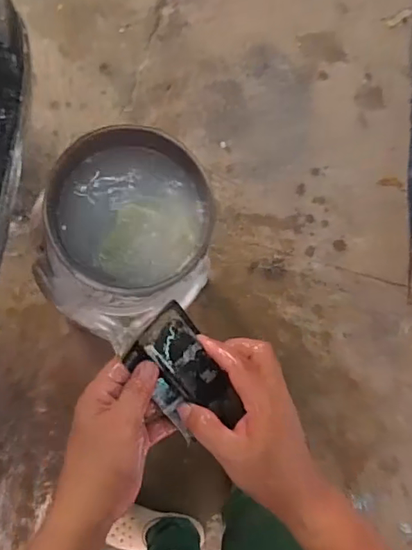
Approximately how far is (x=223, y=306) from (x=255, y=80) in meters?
0.630

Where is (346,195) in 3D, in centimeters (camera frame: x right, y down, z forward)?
(40.8, -21.4, 156.7)

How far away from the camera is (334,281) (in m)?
1.450

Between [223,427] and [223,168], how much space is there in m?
1.128

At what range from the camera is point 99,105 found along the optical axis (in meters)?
1.451

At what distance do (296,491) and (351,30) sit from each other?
1.578 meters

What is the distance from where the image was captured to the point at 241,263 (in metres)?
1.422

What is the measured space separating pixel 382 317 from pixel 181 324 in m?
1.173

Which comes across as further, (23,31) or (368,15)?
(368,15)

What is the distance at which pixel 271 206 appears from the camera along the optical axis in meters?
1.513

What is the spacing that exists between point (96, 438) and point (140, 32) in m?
1.402

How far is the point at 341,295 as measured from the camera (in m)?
1.426

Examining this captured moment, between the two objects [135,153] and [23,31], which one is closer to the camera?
[23,31]

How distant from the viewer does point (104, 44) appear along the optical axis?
1.485 metres

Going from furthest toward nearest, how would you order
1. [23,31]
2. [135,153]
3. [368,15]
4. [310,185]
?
[368,15] → [310,185] → [135,153] → [23,31]

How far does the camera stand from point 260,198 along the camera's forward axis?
1523 mm

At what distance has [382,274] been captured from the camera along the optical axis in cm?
143.6

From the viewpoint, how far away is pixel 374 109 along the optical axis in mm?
1573

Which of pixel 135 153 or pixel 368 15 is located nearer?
pixel 135 153

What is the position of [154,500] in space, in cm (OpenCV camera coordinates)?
(-15.1, 66.3, 138.6)

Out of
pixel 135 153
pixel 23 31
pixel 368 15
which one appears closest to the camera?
pixel 23 31

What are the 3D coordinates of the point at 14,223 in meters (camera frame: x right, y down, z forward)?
(-0.487, -0.117, 1.295)

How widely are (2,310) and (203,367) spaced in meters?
1.034
